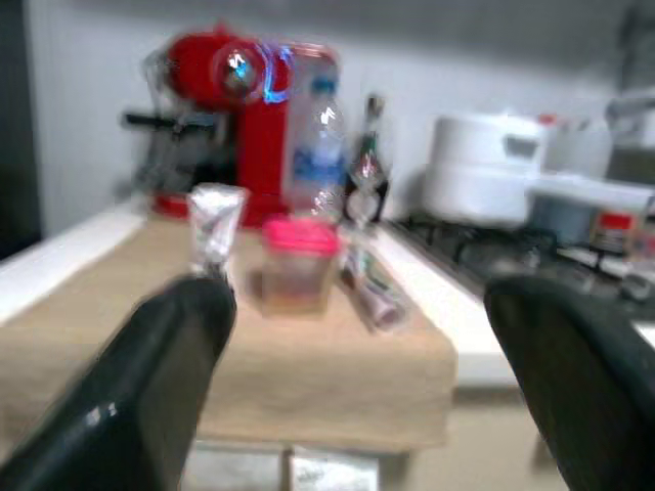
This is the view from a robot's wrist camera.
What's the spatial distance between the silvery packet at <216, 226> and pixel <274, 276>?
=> approximately 6.1 centimetres
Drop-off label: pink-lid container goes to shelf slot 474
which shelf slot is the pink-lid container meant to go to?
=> It goes to shelf slot 474.
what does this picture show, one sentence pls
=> A blurry gripper-camera view of a kitchen counter with a red coffee machine, bottles, a pink-lidded container and a stove on the right.
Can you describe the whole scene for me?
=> A blurry view of a kitchen counter, with dark gripper fingers at both lower edges. On a tan surface there's a pink-lidded clear container between a silvery packet and a tube-like item, with a red coffee machine, a plastic bottle and a dark bottle behind. To the right is a stove with a large white pot-like item and other kitchenware.
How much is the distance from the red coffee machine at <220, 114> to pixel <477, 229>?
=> approximately 41.5 centimetres
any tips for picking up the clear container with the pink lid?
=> Grip it gently around the sides and keep it upright so nothing spills if the lid is loose.
